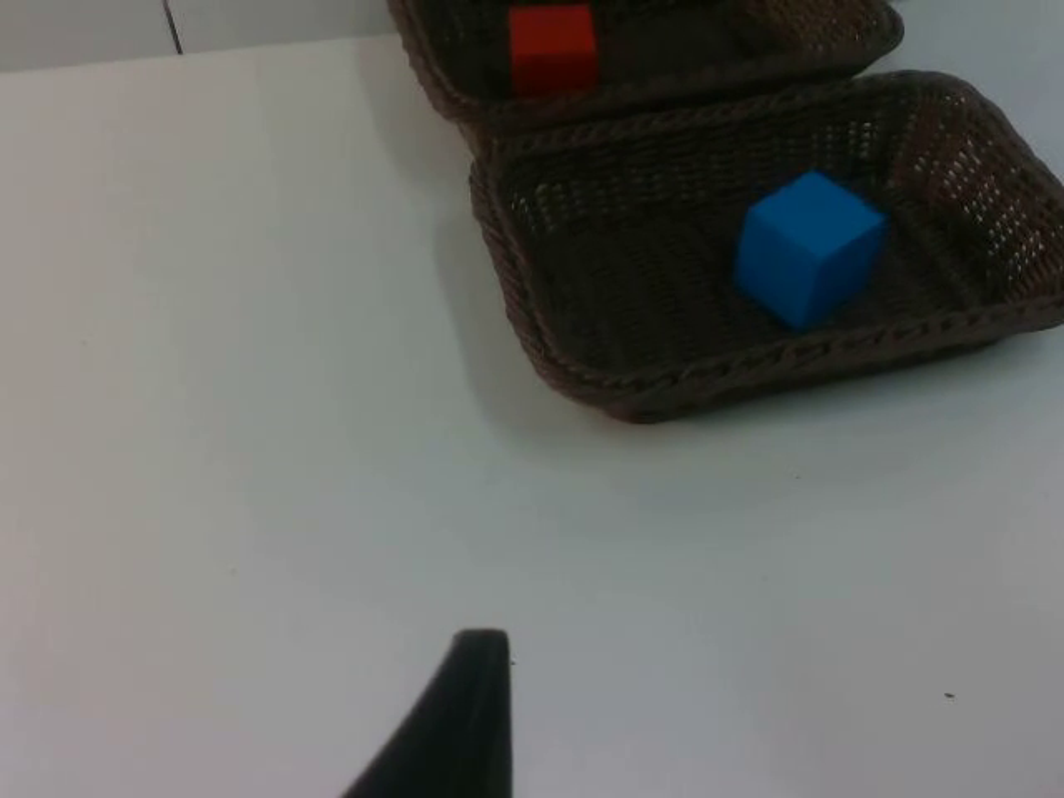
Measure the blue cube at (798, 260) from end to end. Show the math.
Real size ~ 7.0 cm
Edge pixels: (765, 306), (848, 191)
Apparent size = sqrt((848 - 765)**2 + (306 - 191)**2) = 142 px
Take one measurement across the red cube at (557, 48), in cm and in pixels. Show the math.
Real size ~ 5.0 cm
Edge pixels: (511, 51), (595, 47)
Apparent size = sqrt((595 - 511)**2 + (51 - 47)**2) = 84 px
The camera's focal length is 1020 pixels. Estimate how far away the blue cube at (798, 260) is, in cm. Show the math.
Depth = focal length * real size / apparent size = 1020 * 7.0 / 142 = 50.3 cm
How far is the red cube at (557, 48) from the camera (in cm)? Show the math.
Depth = focal length * real size / apparent size = 1020 * 5.0 / 84 = 60.7 cm
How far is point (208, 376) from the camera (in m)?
0.53
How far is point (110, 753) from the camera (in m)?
0.40
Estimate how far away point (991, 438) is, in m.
0.50
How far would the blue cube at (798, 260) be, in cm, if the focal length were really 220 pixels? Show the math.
Depth = focal length * real size / apparent size = 220 * 7.0 / 142 = 10.8 cm
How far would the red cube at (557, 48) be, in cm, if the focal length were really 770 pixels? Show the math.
Depth = focal length * real size / apparent size = 770 * 5.0 / 84 = 45.8 cm
